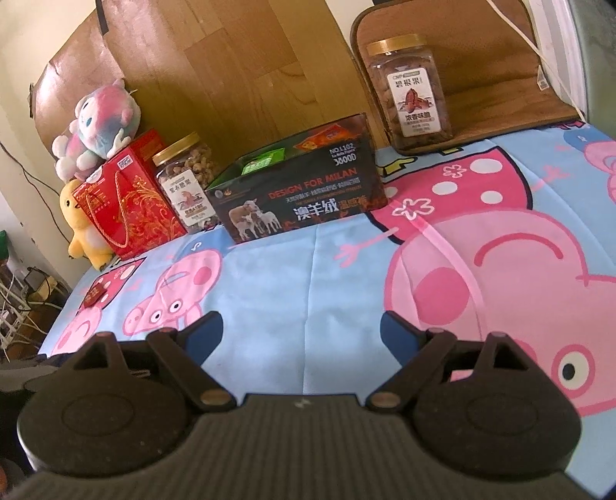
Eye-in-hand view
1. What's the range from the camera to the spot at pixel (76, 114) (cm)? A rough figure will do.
40 cm
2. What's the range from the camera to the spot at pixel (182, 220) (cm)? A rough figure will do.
46 cm
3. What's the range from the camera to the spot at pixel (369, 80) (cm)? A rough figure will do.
42 cm
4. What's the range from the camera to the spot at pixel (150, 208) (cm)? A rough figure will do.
46 cm
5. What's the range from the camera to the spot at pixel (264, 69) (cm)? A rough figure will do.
43 cm
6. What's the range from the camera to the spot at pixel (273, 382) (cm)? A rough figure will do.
19 cm
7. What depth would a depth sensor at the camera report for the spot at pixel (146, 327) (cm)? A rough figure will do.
30 cm
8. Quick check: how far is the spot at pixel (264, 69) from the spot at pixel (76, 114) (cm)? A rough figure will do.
40 cm
